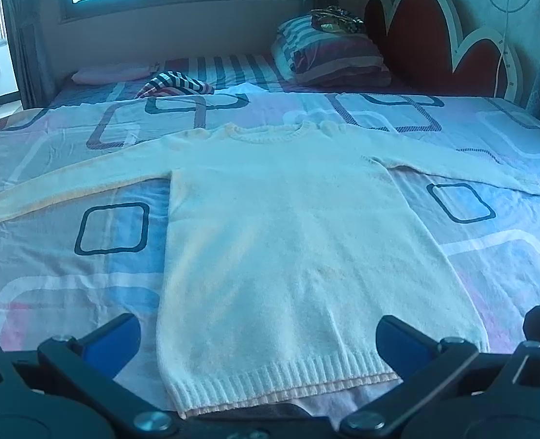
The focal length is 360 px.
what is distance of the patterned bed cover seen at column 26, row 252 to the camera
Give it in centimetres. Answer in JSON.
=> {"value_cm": 42.5}
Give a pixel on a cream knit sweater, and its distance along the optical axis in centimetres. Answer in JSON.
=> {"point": [298, 233], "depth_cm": 48.1}
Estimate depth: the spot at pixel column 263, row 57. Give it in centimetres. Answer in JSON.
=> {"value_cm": 212.7}
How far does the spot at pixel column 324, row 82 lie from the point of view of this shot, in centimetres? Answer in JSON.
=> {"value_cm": 168.2}
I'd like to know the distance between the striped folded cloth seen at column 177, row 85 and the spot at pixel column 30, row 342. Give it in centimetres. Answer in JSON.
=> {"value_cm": 114.2}
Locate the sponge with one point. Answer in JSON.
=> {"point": null}
